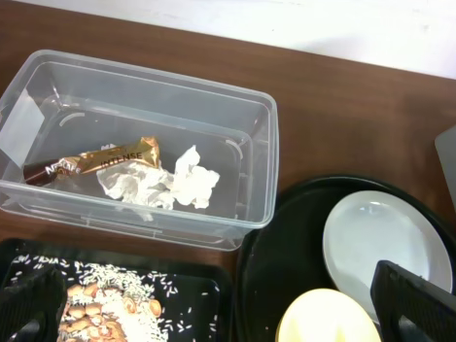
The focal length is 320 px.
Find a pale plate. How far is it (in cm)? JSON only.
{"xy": [377, 229], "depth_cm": 46.4}
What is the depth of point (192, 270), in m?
0.39
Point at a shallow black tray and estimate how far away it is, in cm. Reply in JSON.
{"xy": [197, 279], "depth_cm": 39.4}
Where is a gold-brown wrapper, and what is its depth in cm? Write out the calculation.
Pixel: (141, 152)
Opposite edges: (23, 171), (158, 151)
Span in pixels = √((158 - 23)² + (171 - 151)²) = 136 px
Real span ≈ 16.5 cm
Distance from the camera = focal length · real span / span in pixels = 320 · 16.5 / 136 = 38.8 cm
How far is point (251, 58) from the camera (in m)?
0.60
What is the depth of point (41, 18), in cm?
55.8
